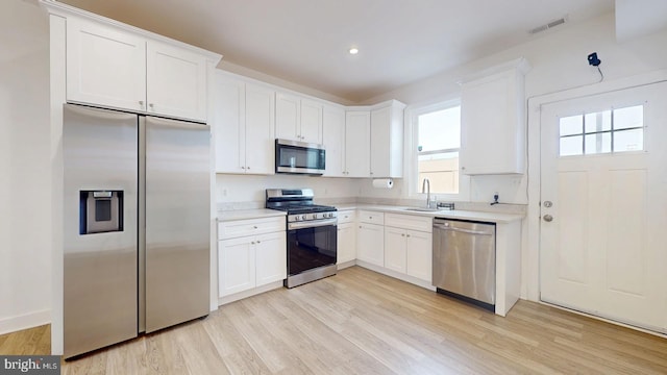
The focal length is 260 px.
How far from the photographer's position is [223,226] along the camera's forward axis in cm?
263

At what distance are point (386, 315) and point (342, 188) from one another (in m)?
2.48

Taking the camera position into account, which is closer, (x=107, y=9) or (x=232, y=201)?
(x=107, y=9)

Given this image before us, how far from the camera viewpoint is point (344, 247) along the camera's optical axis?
3.75m

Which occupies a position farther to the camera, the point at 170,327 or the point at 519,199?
the point at 519,199

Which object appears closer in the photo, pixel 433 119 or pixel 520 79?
pixel 520 79

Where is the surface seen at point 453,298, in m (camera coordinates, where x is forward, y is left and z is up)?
(2.85, -1.34, -1.23)

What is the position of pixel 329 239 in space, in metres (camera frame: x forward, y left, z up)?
(3.50, 0.05, -0.70)

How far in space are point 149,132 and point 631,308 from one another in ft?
14.4

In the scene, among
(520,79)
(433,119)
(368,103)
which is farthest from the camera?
(368,103)

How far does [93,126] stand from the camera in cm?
188

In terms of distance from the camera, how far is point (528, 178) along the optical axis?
2.81 metres

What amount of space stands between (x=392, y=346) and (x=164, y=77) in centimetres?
296

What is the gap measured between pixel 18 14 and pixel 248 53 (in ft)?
6.27

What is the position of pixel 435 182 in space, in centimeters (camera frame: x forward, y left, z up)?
(373, -148, 7)

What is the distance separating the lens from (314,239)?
3.34 meters

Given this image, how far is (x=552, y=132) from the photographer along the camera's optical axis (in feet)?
8.77

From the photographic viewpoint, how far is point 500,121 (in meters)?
2.79

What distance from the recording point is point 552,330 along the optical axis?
7.29 feet

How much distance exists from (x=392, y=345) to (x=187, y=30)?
3.51m

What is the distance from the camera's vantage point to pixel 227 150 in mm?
2965

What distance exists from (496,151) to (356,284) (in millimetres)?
2243

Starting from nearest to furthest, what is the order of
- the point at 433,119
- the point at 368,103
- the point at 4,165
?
the point at 4,165 → the point at 433,119 → the point at 368,103
